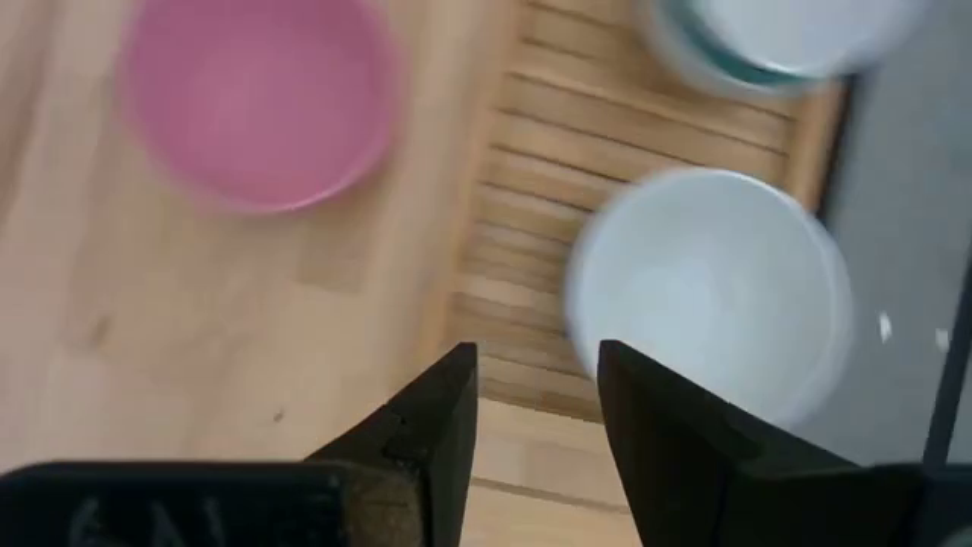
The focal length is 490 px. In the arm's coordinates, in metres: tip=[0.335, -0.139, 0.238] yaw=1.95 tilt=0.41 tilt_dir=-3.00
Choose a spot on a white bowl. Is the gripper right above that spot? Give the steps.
White bowl: at (706, 272)
Spot straight below the gripper: (468, 314)
Error right in the picture ≈ 0.133 m
Error up in the picture ≈ 0.027 m
Picture right, in the arm's axes = (cos(yaw), sin(yaw)) = (cos(1.95), sin(1.95)) = (-0.370, 0.929)
Picture up, in the arm's axes = (-sin(yaw), cos(yaw)) = (-0.929, -0.370)
Move = error right * picture right + error up * picture up = 0.133 * (-0.370, 0.929) + 0.027 * (-0.929, -0.370) = (-0.074, 0.114) m
Goal = tip + move = (0.335, -0.139) + (-0.074, 0.114) = (0.261, -0.025) m
Distance to move = sqrt((-0.074)^2 + 0.114^2) = 0.136 m
Lined up (within 0.02 m)? 0.136 >= 0.02, so no
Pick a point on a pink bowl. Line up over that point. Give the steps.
Pink bowl: at (258, 78)
Spot straight below the gripper: (468, 314)
Error right in the picture ≈ -0.143 m
Error up in the picture ≈ 0.159 m
Picture right, in the arm's axes = (cos(yaw), sin(yaw)) = (cos(1.95), sin(1.95)) = (-0.370, 0.929)
Picture up, in the arm's axes = (-sin(yaw), cos(yaw)) = (-0.929, -0.370)
Move = error right * picture right + error up * picture up = -0.143 * (-0.370, 0.929) + 0.159 * (-0.929, -0.370) = (-0.095, -0.192) m
Goal = tip + move = (0.335, -0.139) + (-0.095, -0.192) = (0.240, -0.331) m
Distance to move = sqrt((-0.095)^2 + (-0.192)^2) = 0.214 m
Lined up already (within 0.02 m)? 0.214 >= 0.02, so no
